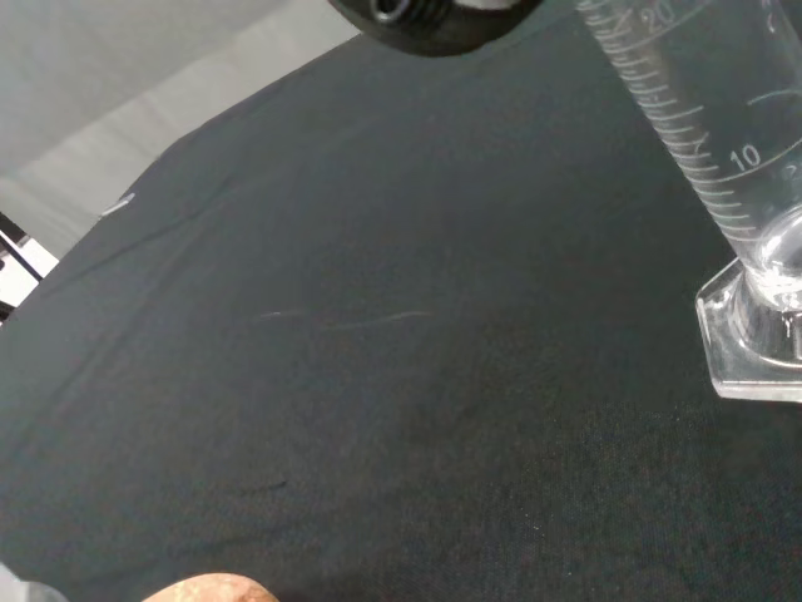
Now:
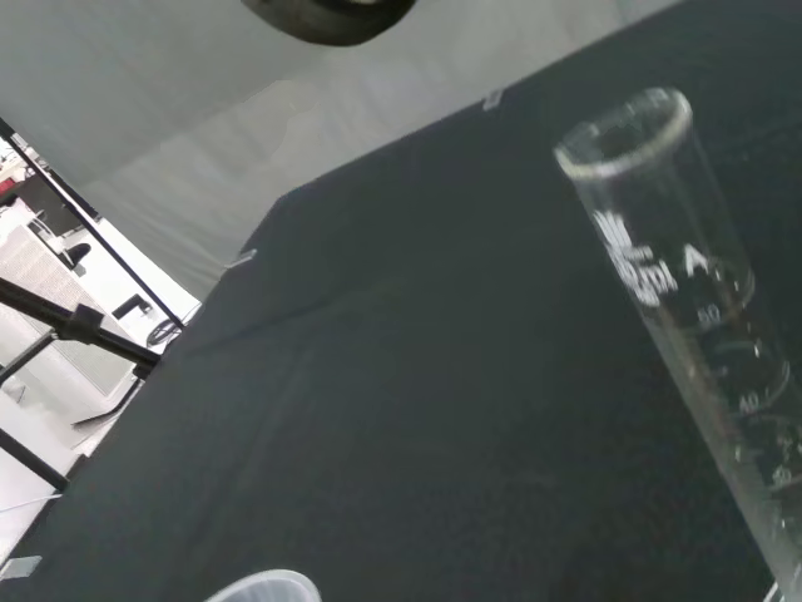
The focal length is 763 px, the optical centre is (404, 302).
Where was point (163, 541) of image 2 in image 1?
out of view
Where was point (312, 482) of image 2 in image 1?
[144, 381]
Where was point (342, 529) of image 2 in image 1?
[167, 419]
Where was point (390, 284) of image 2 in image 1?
[263, 184]
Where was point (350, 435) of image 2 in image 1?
[195, 327]
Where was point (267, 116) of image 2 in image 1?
[175, 98]
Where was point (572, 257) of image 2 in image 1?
[456, 111]
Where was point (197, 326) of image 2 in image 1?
[58, 270]
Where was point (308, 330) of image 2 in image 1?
[171, 245]
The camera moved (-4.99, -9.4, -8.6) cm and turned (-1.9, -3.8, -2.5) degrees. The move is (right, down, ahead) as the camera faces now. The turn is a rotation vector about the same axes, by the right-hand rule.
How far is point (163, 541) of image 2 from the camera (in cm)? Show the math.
Same point in image 1: out of view, so can't triangulate
Estimated depth: about 53.9 cm
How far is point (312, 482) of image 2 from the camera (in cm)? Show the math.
Same point in image 1: (144, 381)
Lens distortion: small
Corrected for the turn = (144, 381) rotated by (1.9, 3.8, 2.5) degrees = (197, 344)
Disparity in y = 344 - 482 = -138 px
Pixels from centre = 344 - 302 = 42 px
Depth = (focal length * move down - pixels from centre * move ahead) / disparity = (763 * (-9.4) - 42 * (-8.6)) / (-138) = (-7172.2 - (-361.2)) / (-138) = -6811 / (-138) = 49.4 cm
